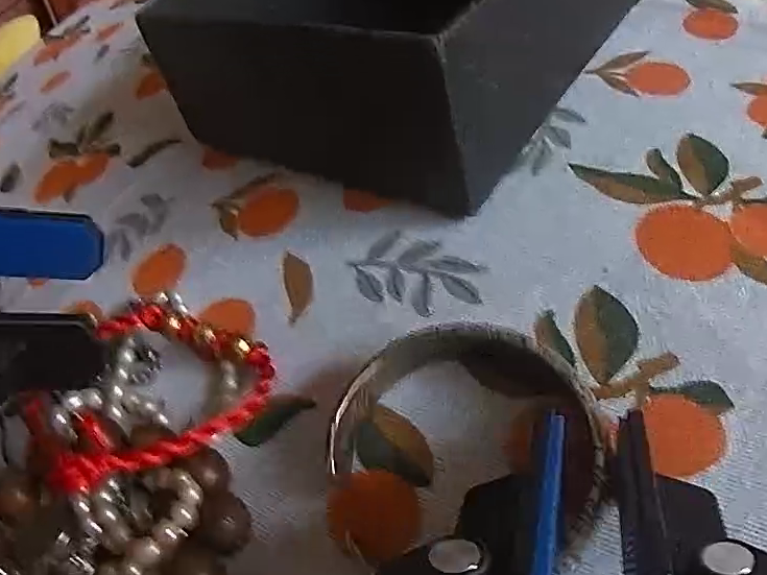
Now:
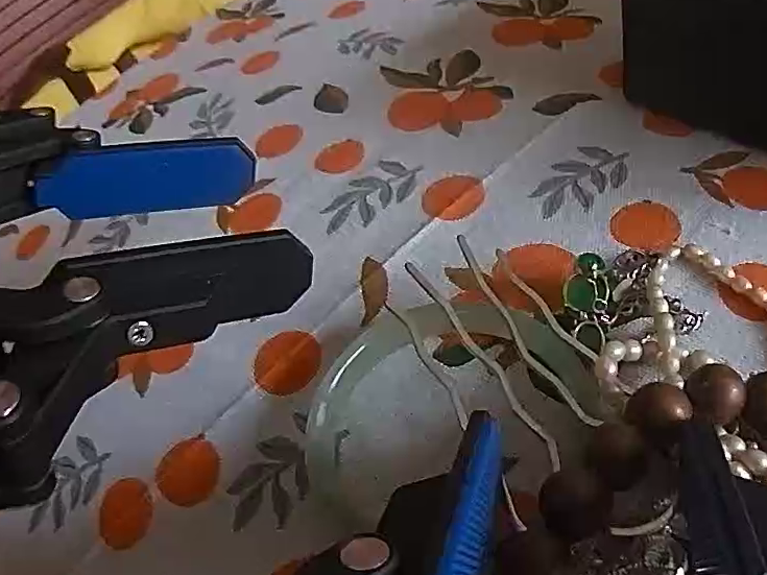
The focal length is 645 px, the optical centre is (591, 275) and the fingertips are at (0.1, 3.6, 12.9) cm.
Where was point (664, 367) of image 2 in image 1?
[87, 429]
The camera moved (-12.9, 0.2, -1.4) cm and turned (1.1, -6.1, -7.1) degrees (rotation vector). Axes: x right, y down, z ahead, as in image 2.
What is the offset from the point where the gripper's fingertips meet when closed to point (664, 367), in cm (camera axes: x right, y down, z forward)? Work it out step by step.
Same point in image 1: (87, 429)
Lens distortion: too large to triangulate
Depth by eye ~ 15.2 cm
Right of the camera = (x - centre x) * depth / focal length = (664 - 591) * 15.2 / 645 = 1.7 cm
Down from the camera = (y - centre y) * depth / focal length = (367 - 275) * 15.2 / 645 = 2.2 cm
From the fingertips = (right, down, depth) - fingertips = (1.7, 2.2, 15.2) - (0.1, 3.6, 12.9) = (1.6, -1.4, 2.3) cm
Is that point where the fingertips would close? no
